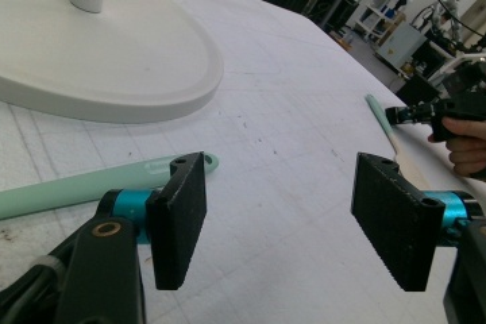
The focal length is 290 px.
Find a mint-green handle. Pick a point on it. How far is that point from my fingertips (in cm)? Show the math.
Where the fingertips would meet: pixel (277, 181), depth: about 11.4 cm
Mint-green handle: pixel (78, 189), depth: about 11.7 cm
Forward = object depth - fingertip depth = 11.7 - 11.4 = 0.3 cm
Right of the fingertips: about -7.9 cm
Down from the fingertips: about 0.4 cm
Total distance = sqrt(forward^2 + right^2 + down^2) = sqrt(0.3^2 + (-7.9)^2 + 0.4^2) = 7.9 cm
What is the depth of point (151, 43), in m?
0.212
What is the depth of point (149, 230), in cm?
7.0
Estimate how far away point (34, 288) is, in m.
0.061
